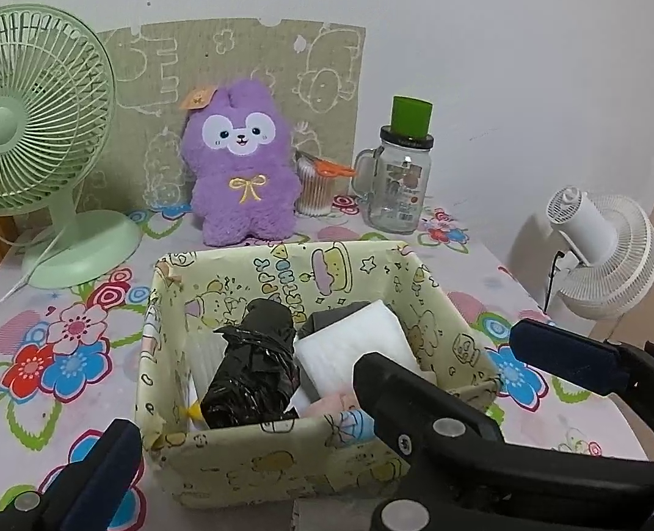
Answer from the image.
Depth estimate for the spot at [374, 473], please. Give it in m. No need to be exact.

0.20 metres

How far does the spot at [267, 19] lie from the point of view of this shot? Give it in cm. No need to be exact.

44 centimetres

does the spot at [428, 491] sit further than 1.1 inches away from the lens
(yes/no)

Yes

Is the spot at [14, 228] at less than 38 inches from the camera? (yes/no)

Yes

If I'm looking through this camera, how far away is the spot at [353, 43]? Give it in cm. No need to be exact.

49 centimetres

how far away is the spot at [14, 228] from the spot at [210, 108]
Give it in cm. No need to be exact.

38 centimetres

